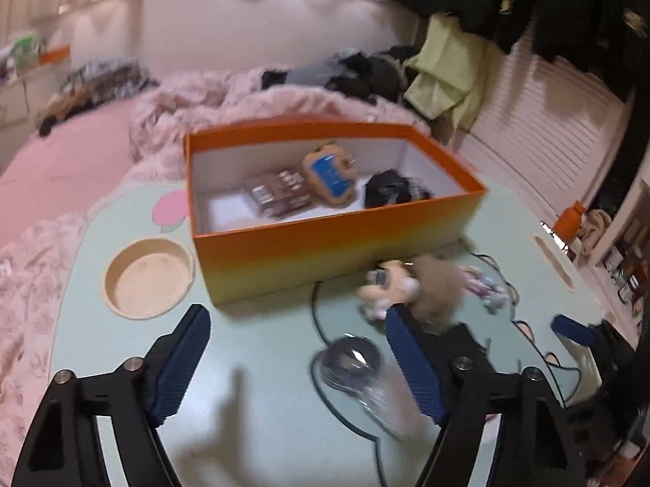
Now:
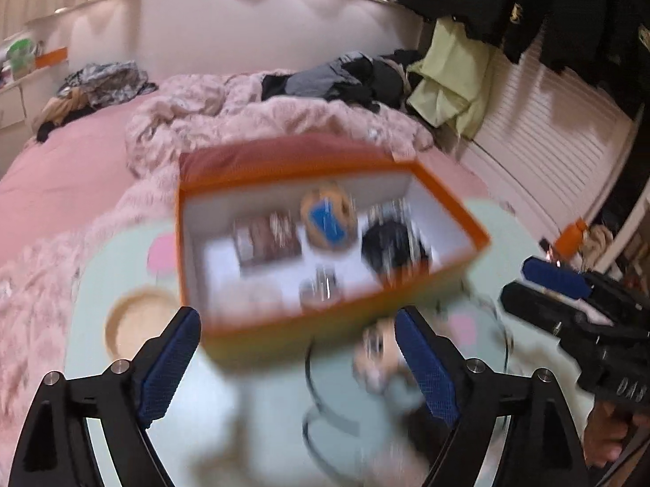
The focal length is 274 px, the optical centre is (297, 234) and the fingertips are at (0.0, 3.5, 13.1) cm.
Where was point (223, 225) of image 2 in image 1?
[231, 179]
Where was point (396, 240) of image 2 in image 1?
[397, 187]
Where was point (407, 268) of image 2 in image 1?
[407, 205]
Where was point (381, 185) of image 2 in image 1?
[379, 150]
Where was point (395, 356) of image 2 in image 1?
[402, 285]
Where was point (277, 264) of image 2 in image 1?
[283, 213]
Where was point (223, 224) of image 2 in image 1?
[231, 178]
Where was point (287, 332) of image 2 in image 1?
[292, 272]
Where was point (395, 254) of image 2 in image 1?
[397, 196]
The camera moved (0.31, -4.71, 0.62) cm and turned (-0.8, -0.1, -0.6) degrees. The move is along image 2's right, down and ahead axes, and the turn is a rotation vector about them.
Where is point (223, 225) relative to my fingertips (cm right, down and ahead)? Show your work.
In image 1: (231, 179)
Lens distortion: small
Corrected for the turn = (231, 179) rotated by (0.8, 0.1, 0.6) degrees = (232, 174)
Disparity in y = 174 − 225 = -51 px
Pixels from centre = 174 − 234 = -60 px
Depth = (focal length × move down − pixels from centre × move ahead) / disparity = (274 × (-4.71) − (-60) × 0.62) / (-51) = (-1290.54 − (-37.2)) / (-51) = -1253.34 / (-51) = 24.6 cm
Right of the camera ≈ -6.8 cm
Down from the camera ≈ -0.9 cm
From the fingertips = (right, down, depth) − fingertips = (-6.8, -0.9, 24.6) − (0.0, 3.5, 13.1) = (-6.8, -4.4, 11.5) cm
Would closing now pinch that exact spot? no
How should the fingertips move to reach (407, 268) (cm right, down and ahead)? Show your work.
In image 1: (407, 205)
Lens distortion: small
Corrected for the turn = (407, 205) rotated by (0.8, 0.1, 0.6) degrees = (408, 202)
Disparity in y = 202 − 268 = -66 px
Pixels from centre = 202 − 234 = -32 px
Depth = (focal length × move down − pixels from centre × move ahead) / disparity = (274 × (-4.71) − (-32) × 0.62) / (-66) = (-1290.54 − (-19.84)) / (-66) = -1270.7 / (-66) = 19.3 cm
Right of the camera ≈ 8.2 cm
Down from the camera ≈ 2.5 cm
From the fingertips = (right, down, depth) − fingertips = (8.2, 2.5, 19.3) − (0.0, 3.5, 13.1) = (8.2, -1.0, 6.2) cm
Would closing now pinch that exact spot? no
